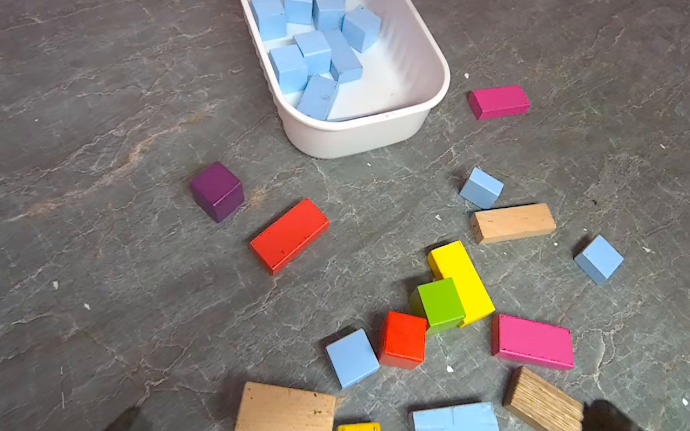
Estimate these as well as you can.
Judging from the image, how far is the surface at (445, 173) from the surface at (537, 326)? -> 6 inches
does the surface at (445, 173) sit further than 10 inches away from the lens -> yes
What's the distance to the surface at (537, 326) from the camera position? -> 14 inches
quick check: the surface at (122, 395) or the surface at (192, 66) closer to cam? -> the surface at (122, 395)
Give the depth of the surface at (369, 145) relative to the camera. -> 16 inches
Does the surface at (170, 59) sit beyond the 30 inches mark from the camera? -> no
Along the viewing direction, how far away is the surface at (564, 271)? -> 15 inches
